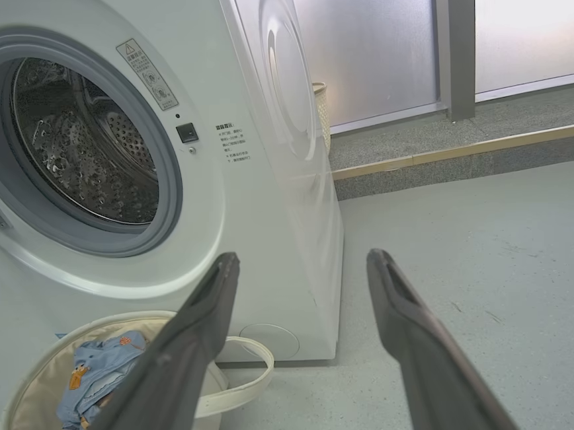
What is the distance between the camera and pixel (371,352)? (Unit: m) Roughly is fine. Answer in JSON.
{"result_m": 0.61}
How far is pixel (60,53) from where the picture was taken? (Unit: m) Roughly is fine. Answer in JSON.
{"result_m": 0.38}
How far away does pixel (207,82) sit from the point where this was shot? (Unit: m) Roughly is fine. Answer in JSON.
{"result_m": 0.36}
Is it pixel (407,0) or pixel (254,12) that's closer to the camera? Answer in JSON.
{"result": "pixel (254,12)"}
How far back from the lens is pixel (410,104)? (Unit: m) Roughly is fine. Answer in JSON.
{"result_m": 1.30}
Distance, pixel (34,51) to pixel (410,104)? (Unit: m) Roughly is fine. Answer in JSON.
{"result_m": 1.24}
